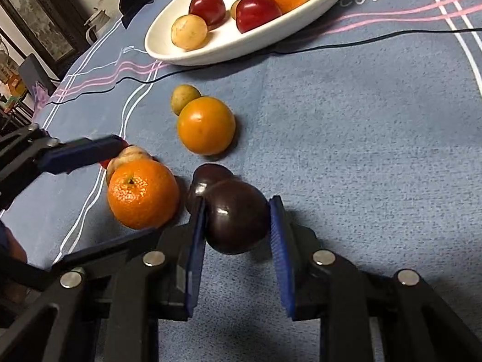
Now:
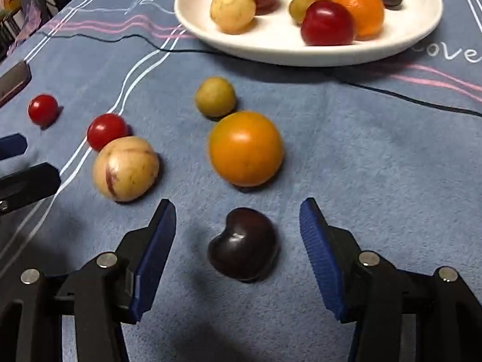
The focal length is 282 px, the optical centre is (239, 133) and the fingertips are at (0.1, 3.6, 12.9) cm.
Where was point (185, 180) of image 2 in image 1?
[174, 168]
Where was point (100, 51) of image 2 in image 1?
[100, 101]
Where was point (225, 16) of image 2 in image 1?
[181, 39]
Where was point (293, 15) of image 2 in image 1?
[234, 18]
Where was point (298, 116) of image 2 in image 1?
[248, 93]
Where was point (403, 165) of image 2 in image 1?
[335, 95]
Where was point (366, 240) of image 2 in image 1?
[311, 162]
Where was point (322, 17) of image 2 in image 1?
[249, 10]
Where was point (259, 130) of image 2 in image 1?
[208, 106]
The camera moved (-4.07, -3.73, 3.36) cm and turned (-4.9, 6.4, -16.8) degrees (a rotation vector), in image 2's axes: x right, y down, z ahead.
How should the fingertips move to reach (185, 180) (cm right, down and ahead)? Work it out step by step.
Same point in image 1: (174, 168)
Lens distortion: small
With the camera's turn undone = (174, 168) rotated by (4.9, -6.4, 16.8) degrees = (136, 119)
Shift in y = 119 - 180 = -61 px
Pixels from centre = 119 - 133 = -14 px
Depth = (focal length * move down - pixels from centre * move ahead) / shift = (282 * (-3.73) - (-14) * 3.36) / (-61) = (-1051.86 - (-47.04)) / (-61) = -1004.82 / (-61) = 16.5 cm
Right of the camera = (x - centre x) * depth / focal length = (185 - 239) * 16.5 / 282 = -3.2 cm
Down from the camera = (y - centre y) * depth / focal length = (180 - 133) * 16.5 / 282 = 2.8 cm
From the fingertips = (right, down, depth) - fingertips = (-3.2, 2.8, 16.5) - (0.1, 3.6, 12.9) = (-3.3, -0.8, 3.6) cm
Is that point where the fingertips would close? no
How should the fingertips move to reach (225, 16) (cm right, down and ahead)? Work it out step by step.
Same point in image 1: (181, 39)
Lens distortion: small
With the camera's turn undone = (181, 39) rotated by (4.9, -6.4, 16.8) degrees = (181, -10)
Shift in x = 181 - 225 = -44 px
Pixels from centre = 181 - 239 = -58 px
Depth = (focal length * move right - pixels from centre * move ahead) / shift = (282 * (-4.07) - (-58) * 3.36) / (-44) = (-1147.74 - (-194.88)) / (-44) = -952.86 / (-44) = 21.7 cm
Right of the camera: about -1.2 cm
Down from the camera: about -9.5 cm
From the fingertips = (right, down, depth) - fingertips = (-1.2, -9.5, 21.7) - (0.1, 3.6, 12.9) = (-1.3, -13.1, 8.8) cm
Is that point where the fingertips would close? no
